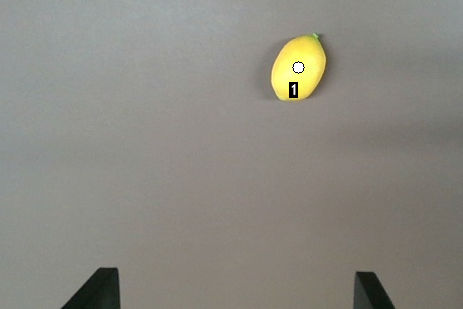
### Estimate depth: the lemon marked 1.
49.4 cm

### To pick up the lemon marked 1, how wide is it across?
6.7 cm

